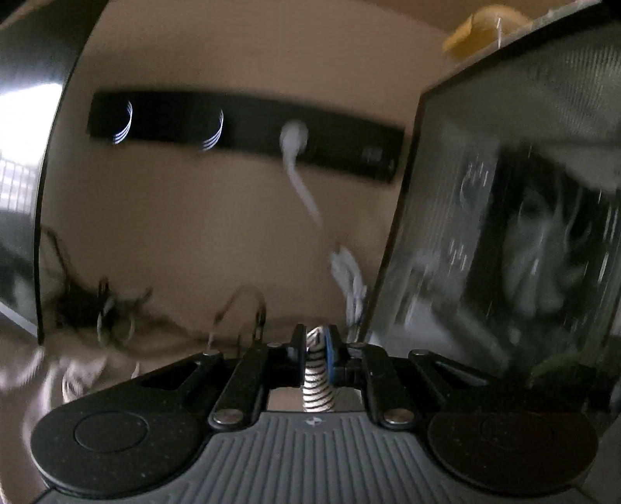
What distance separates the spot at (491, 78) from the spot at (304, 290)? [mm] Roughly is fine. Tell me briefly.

Around 330mm, point to point.

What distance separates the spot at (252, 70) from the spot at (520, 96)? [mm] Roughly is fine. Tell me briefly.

Around 318mm, point to point.

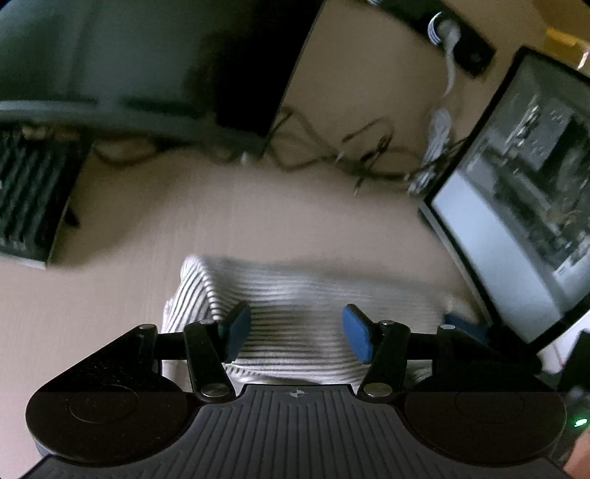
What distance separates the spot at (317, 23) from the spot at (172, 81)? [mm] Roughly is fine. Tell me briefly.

Around 256mm, point to point.

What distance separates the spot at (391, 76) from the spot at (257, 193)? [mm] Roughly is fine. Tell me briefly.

Around 290mm, point to point.

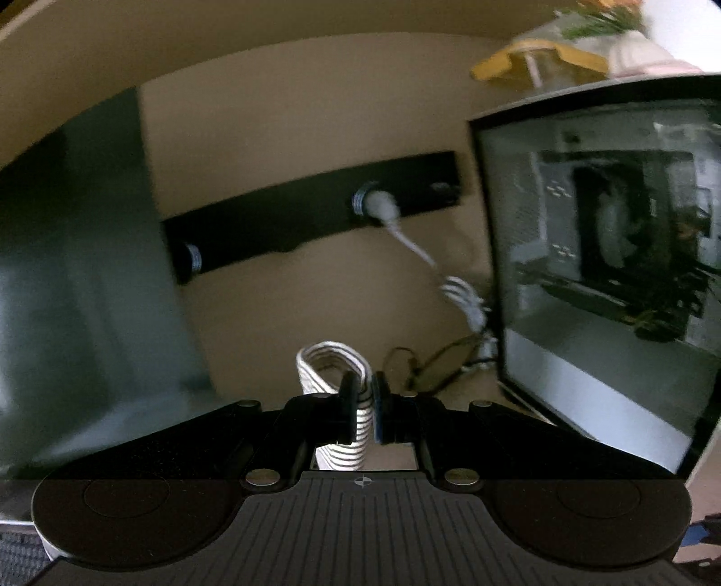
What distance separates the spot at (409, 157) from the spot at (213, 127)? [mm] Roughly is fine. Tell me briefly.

Around 264mm, point to point.

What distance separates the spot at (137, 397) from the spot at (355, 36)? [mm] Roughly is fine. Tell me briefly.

Around 515mm, point to point.

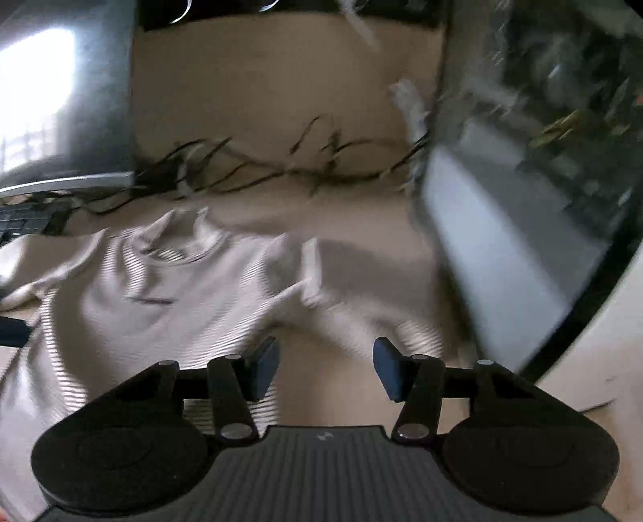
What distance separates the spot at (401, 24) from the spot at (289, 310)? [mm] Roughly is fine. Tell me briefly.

Around 427mm, point to point.

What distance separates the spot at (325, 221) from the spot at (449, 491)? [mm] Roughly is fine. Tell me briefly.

Around 386mm, point to point.

